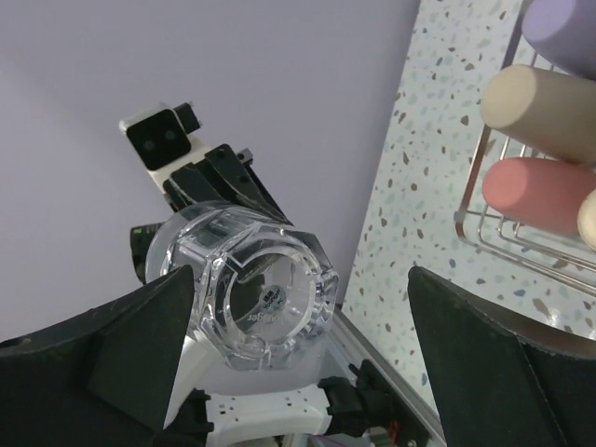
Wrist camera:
Input: Relative to the gripper, how far over to the left or right is the lavender cup at (559, 23)?
Output: 231 mm to the right
Input: how far forward along the gripper's axis is the lavender cup at (559, 23) relative to the finger tips
Output: 271 mm
